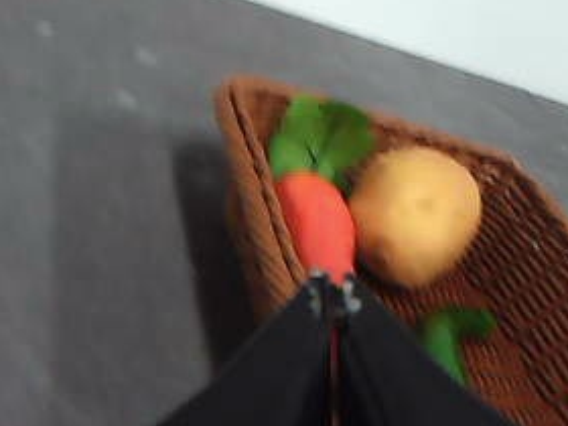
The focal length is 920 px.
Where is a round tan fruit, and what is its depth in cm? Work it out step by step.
Position in the image: (414, 203)
Edge pixels: (356, 187), (466, 242)
Span in the image = sqrt((466 - 356)^2 + (242 - 187)^2) = 123 px
Physical span ≈ 5.7 cm
Distance from the camera = focal length * physical span / span in the image = 920 * 5.7 / 123 = 42.6 cm
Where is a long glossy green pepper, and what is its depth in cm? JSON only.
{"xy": [443, 329], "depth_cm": 40.0}
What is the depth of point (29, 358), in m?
0.319
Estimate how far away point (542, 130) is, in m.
0.827
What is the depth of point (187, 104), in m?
0.557
